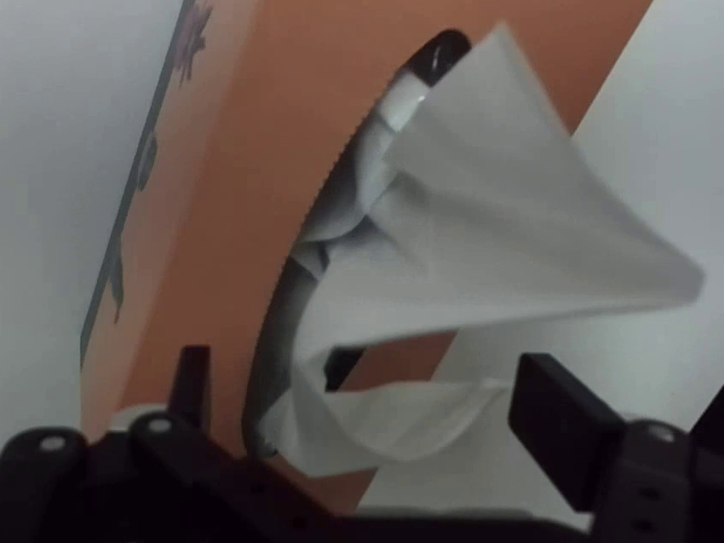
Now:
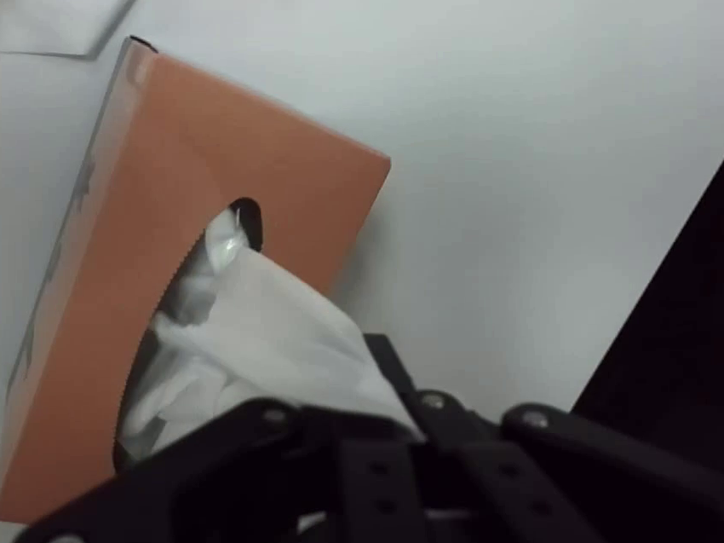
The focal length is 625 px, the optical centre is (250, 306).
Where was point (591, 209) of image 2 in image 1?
out of view
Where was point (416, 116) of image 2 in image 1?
out of view
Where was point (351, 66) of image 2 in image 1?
out of view
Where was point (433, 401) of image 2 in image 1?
on the gripper
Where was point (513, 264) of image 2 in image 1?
[696, 173]
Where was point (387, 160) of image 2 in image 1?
out of view
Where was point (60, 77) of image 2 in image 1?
out of view
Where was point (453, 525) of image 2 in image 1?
on the gripper
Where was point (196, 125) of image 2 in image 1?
out of view
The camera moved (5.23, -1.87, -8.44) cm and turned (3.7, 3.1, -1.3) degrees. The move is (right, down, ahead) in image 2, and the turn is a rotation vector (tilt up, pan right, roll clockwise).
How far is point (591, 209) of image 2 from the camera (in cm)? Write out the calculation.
In image 1: out of view, so can't triangulate
Depth by eye ≈ 49.9 cm
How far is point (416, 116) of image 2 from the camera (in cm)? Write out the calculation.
In image 1: out of view, so can't triangulate
Depth by eye ≈ 41.7 cm
